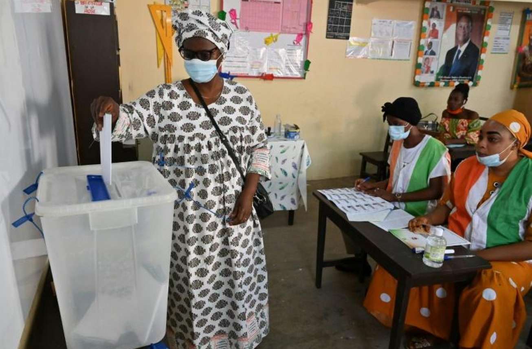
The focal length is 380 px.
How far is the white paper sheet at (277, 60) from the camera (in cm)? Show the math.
Edge pixels: (277, 48), (275, 76)
Physical size ≈ 31.8 cm
Apparent size = √((277 − 275)² + (76 − 48)²) = 28 px
Depth = focal length × physical size ÷ apparent size = 380 × 31.8 ÷ 28 = 431.6 cm
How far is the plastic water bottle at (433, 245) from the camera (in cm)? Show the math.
Edge pixels: (440, 227), (431, 267)
Physical size ≈ 16.6 cm
Apparent size = √((440 − 431)² + (267 − 227)²) = 41 px
Depth = focal length × physical size ÷ apparent size = 380 × 16.6 ÷ 41 = 153.9 cm
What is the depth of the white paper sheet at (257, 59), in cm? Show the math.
Edge pixels: (258, 48), (258, 76)
Physical size ≈ 30.7 cm
Apparent size = 76 − 48 = 28 px
Depth = focal length × physical size ÷ apparent size = 380 × 30.7 ÷ 28 = 416.6 cm
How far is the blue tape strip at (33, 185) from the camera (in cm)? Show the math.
Edge pixels: (43, 171), (23, 192)
Physical size ≈ 7.8 cm
Apparent size = √((43 − 23)² + (192 − 171)²) = 29 px
Depth = focal length × physical size ÷ apparent size = 380 × 7.8 ÷ 29 = 102.2 cm
